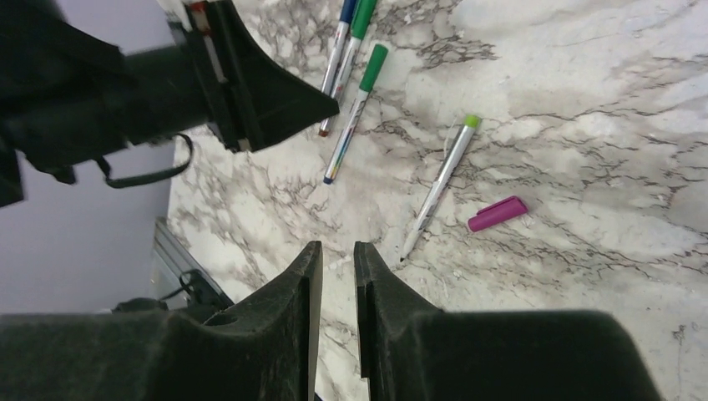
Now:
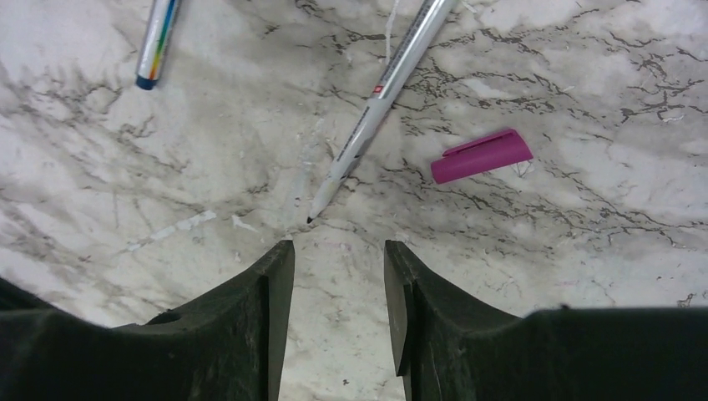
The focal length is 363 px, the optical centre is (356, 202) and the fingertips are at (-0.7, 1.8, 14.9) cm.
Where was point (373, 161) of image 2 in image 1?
[439, 220]
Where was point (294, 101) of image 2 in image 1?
[397, 187]
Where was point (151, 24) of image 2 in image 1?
[335, 152]
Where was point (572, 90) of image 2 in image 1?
[548, 171]
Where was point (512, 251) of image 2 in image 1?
[530, 283]
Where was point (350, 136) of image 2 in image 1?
[423, 204]
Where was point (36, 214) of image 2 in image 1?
[260, 259]
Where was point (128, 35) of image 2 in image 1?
[324, 158]
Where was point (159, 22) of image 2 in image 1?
[339, 150]
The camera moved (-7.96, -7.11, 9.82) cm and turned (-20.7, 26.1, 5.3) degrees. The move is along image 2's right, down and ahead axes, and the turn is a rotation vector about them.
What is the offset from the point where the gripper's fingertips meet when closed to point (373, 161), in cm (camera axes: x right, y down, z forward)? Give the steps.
Same point in image 1: (439, 220)
Lens distortion: small
Without the rotation = (439, 220) rotated by (20.7, -26.1, -5.3) degrees = (264, 82)
Disparity in x = 264 − 373 = -109 px
Pixels from centre = 264 − 356 = -92 px
Depth = (focal length × move right − pixels from centre × move ahead) / disparity = (363 × (-7.96) − (-92) × 9.82) / (-109) = (-2889.48 − (-903.44)) / (-109) = -1986.04 / (-109) = 18.2 cm
Right of the camera = (x − centre x) × depth / focal length = (373 − 356) × 18.2 / 363 = 0.9 cm
Down from the camera = (y − centre y) × depth / focal length = (161 − 202) × 18.2 / 363 = -2.1 cm
Offset = (right, down, depth) − fingertips = (0.9, -2.1, 18.2) − (-0.7, 1.8, 14.9) = (1.6, -3.9, 3.3) cm
If I closed now, would that point be between the fingertips? no
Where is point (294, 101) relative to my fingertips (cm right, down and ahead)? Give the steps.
Same point in image 1: (397, 187)
Lens distortion: small
Without the rotation = (397, 187) rotated by (20.7, -26.1, -5.3) degrees = (212, 44)
Disparity in x = 212 − 294 = -82 px
Pixels from centre = 212 − 356 = -144 px
Depth = (focal length × move right − pixels from centre × move ahead) / disparity = (363 × (-7.96) − (-144) × 9.82) / (-82) = (-2889.48 − (-1414.08)) / (-82) = -1475.4 / (-82) = 18.0 cm
Right of the camera = (x − centre x) × depth / focal length = (294 − 356) × 18.0 / 363 = -3.1 cm
Down from the camera = (y − centre y) × depth / focal length = (101 − 202) × 18.0 / 363 = -5.0 cm
Offset = (right, down, depth) − fingertips = (-3.1, -5.0, 18.0) − (-0.7, 1.8, 14.9) = (-2.4, -6.8, 3.1) cm
If I closed now, would that point be between the fingertips? no
